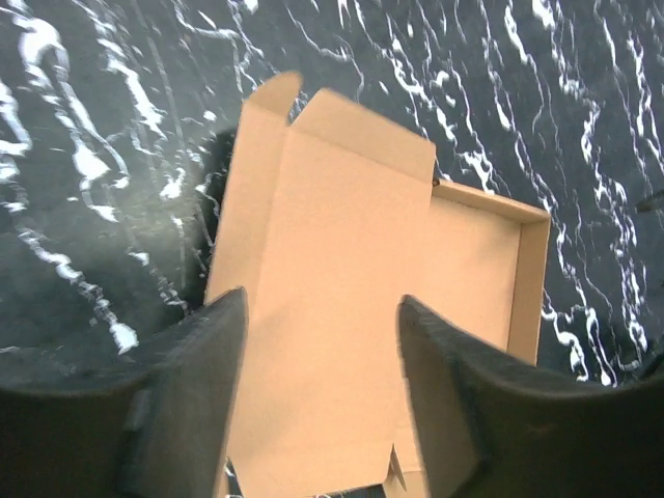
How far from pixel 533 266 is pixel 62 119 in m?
0.383

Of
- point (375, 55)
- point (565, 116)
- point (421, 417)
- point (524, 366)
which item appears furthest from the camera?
point (565, 116)

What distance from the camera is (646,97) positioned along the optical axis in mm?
483

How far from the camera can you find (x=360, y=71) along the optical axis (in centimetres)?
31.9

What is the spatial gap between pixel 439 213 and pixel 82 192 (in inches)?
10.48

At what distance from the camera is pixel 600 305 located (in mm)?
445

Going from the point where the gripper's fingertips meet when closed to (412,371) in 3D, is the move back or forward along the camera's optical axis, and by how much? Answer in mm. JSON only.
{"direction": "back", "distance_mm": 26}

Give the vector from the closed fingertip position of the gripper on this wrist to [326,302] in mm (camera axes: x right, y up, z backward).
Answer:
(3, -14, -116)

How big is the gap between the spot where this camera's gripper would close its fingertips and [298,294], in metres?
0.105

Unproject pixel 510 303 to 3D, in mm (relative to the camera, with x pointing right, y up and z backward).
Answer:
(177, -49, -384)

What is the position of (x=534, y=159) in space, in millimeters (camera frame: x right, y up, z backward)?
(209, 92, -402)

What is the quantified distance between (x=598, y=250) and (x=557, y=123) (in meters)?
0.147

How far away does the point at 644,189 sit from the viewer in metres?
0.482

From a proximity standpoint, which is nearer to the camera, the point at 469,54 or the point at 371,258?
the point at 371,258

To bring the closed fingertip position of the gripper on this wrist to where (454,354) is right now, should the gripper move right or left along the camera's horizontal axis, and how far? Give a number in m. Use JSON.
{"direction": "right", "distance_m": 0.030}

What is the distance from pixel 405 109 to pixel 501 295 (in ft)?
0.629

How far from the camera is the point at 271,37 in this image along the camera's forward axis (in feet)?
0.948

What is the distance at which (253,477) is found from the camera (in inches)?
9.52

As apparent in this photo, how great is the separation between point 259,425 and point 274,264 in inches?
3.86

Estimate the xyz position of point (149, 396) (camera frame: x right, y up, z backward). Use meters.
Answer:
(-0.030, -0.025, -0.070)

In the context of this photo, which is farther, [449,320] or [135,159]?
[449,320]

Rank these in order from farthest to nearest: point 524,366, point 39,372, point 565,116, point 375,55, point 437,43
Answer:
point 565,116 > point 437,43 > point 375,55 > point 39,372 > point 524,366

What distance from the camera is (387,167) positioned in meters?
0.285

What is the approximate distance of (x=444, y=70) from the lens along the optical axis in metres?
0.354

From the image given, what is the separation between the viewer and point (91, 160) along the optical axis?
0.795 ft

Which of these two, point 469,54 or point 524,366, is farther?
point 469,54

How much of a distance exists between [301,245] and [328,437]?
0.130 metres
